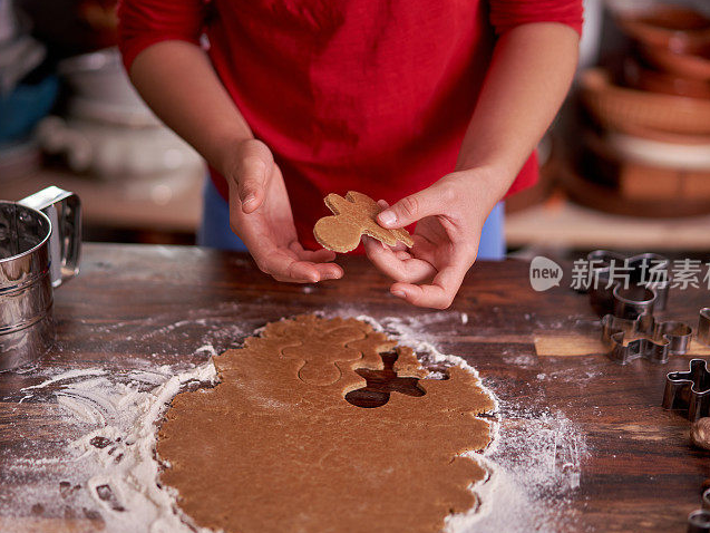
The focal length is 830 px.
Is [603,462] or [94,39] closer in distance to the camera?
[603,462]

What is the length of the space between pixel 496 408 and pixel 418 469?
0.16 meters

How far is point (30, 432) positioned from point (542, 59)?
0.89m

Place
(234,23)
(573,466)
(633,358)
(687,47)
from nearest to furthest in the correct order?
1. (573,466)
2. (633,358)
3. (234,23)
4. (687,47)

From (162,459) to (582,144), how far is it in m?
2.09

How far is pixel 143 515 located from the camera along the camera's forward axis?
2.75 feet

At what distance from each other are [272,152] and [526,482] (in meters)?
0.73

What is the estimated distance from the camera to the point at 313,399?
1.02m

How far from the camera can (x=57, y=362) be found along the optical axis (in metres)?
1.07

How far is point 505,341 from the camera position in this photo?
3.81 feet

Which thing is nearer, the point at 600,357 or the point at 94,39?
the point at 600,357

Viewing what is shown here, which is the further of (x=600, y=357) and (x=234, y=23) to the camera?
(x=234, y=23)

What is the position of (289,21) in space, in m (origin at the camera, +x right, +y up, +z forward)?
(-0.10, 0.37, 1.26)

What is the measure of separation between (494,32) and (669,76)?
1.04 metres

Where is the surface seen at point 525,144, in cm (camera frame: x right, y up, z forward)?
(25, 18, 123)

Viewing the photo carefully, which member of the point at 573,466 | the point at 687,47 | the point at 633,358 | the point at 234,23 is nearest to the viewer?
the point at 573,466

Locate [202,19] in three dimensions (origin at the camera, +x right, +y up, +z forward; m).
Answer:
(-0.26, 0.42, 1.41)

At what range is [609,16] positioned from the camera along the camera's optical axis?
8.69 feet

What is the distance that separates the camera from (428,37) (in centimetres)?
126

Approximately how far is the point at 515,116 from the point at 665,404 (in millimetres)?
461

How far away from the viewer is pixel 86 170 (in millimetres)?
2366

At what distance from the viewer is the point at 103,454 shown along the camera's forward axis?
92 cm

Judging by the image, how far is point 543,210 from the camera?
2468mm
